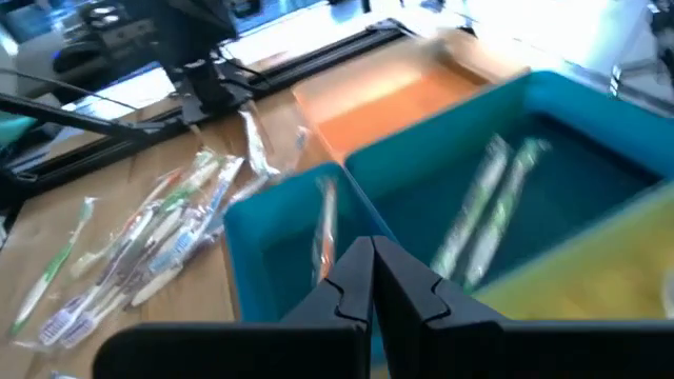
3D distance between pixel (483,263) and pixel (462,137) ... 15.7cm
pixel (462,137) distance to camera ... 38.1cm
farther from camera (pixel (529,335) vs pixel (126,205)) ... pixel (126,205)
